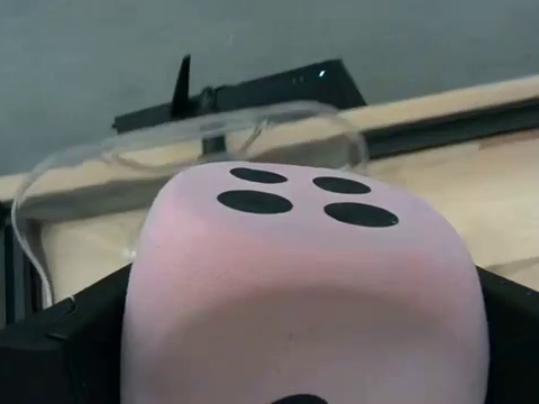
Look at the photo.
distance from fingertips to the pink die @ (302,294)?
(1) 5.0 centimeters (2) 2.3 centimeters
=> (1) 5.0 centimeters
